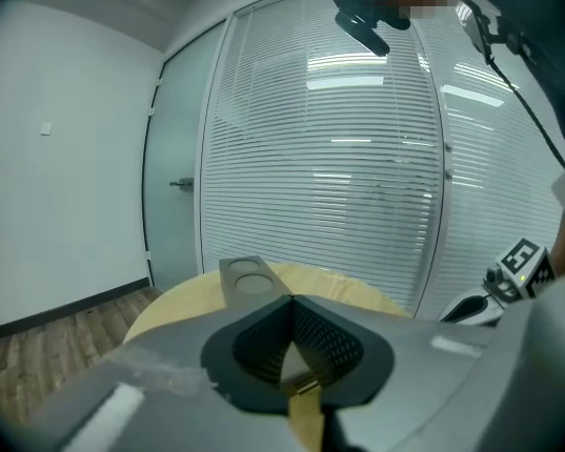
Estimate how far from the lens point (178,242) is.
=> 38.5in
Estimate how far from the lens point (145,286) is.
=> 50.9in
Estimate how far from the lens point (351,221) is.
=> 21.1in
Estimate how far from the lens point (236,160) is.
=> 26.9in
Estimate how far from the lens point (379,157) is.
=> 18.2in
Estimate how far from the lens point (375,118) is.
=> 17.3in
